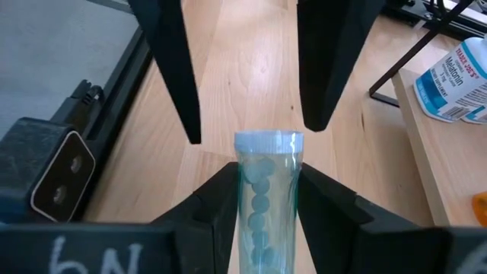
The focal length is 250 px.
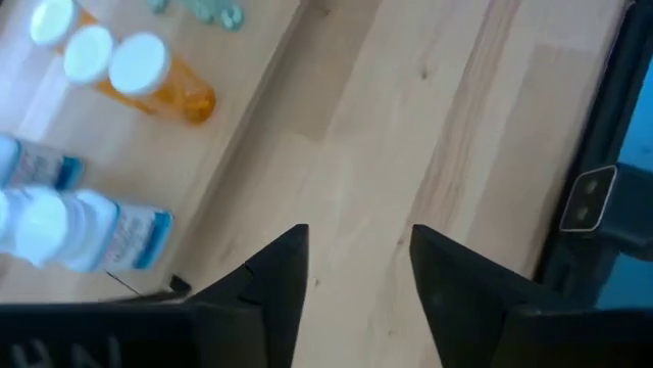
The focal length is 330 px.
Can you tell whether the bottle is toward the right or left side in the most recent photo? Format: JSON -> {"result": "left"}
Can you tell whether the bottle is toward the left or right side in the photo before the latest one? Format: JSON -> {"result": "right"}
